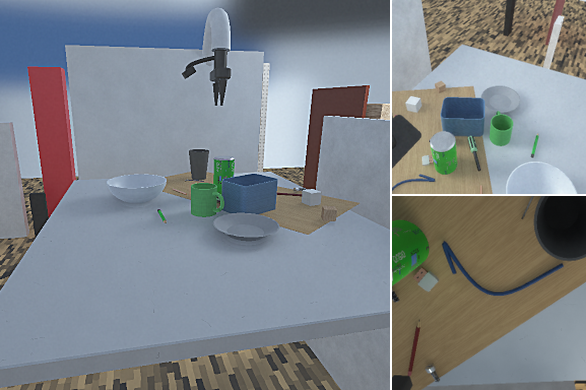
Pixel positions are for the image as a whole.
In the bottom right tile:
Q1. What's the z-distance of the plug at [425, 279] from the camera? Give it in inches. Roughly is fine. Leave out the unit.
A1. 16

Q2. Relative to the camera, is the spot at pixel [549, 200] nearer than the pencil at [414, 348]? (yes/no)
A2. yes

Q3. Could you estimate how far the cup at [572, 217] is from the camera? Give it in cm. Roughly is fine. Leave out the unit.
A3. 34

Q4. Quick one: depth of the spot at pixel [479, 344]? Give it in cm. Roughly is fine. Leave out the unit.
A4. 46

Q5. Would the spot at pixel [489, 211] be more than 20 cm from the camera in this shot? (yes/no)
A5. yes

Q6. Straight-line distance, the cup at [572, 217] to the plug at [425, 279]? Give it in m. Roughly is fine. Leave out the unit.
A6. 0.25

